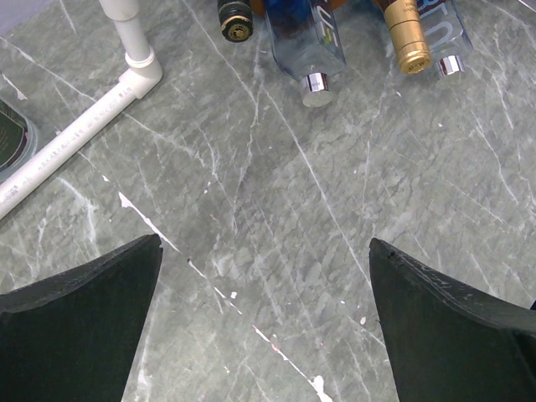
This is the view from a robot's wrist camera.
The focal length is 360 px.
(1) If the gold-capped dark bottle at (236, 29) were packed so it is in the same image column as the silver cap at (317, 95), would that mean pushing it right?
Solution: yes
(2) If a wiper moved leftward across the whole photo, which would it pass later, the gold-capped dark bottle at (236, 29) or the silver cap at (317, 95)?
Solution: the gold-capped dark bottle
